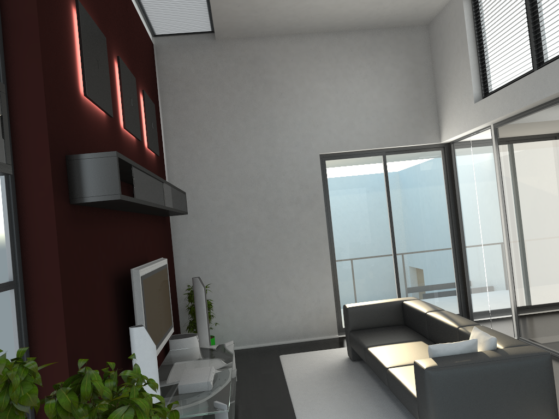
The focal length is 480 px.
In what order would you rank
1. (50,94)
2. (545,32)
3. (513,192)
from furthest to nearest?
1. (513,192)
2. (545,32)
3. (50,94)

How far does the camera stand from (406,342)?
4.98 metres

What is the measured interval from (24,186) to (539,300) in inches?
207

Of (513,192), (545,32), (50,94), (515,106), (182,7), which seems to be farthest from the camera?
(182,7)

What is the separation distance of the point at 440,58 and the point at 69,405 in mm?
7018

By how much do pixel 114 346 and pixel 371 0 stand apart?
17.1ft

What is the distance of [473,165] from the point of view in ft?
21.9

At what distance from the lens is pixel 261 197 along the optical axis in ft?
23.1

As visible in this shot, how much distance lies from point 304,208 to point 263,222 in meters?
0.64

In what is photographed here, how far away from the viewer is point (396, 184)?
733 centimetres

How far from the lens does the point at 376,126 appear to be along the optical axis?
7214 millimetres

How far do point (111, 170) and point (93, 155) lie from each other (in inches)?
5.5

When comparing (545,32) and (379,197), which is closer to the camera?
(545,32)

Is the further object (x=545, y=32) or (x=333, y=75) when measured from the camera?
(x=333, y=75)

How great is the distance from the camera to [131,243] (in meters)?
4.45

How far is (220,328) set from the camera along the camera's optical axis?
6937 millimetres

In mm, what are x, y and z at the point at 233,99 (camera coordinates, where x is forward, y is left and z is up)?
(7072, 674, 1615)

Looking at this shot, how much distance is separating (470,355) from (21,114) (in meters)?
3.28

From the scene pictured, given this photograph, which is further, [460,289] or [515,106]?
[460,289]

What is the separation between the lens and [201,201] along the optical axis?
6.98m

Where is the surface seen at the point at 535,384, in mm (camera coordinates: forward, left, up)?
(3297, -1742, -1195)

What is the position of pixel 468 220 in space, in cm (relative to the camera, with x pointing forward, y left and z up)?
(698, -273, -16)

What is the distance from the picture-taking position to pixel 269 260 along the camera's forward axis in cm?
702
